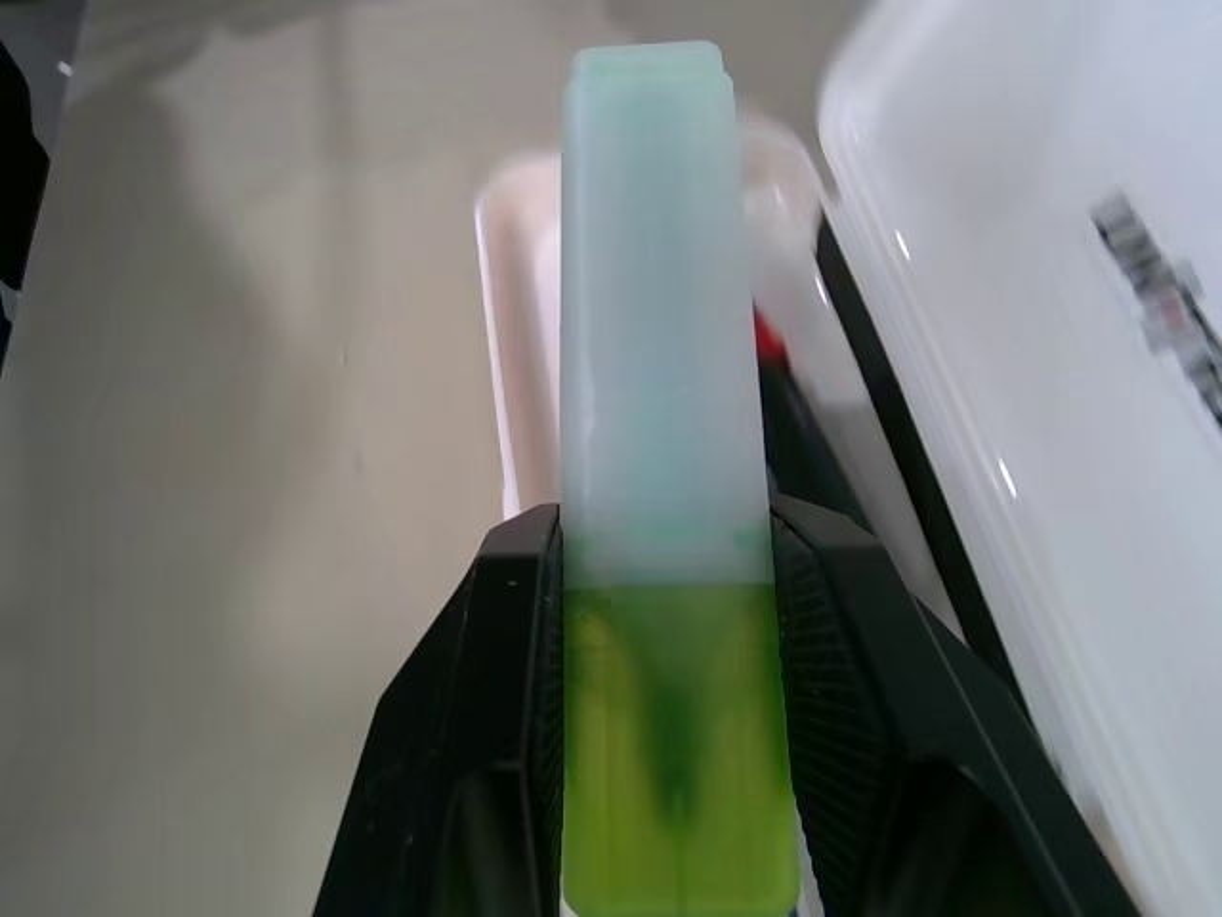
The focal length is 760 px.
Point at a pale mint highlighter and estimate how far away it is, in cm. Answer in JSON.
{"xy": [676, 763], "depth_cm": 8.1}
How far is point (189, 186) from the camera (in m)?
0.23
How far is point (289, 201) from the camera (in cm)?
22.9
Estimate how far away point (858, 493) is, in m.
0.17
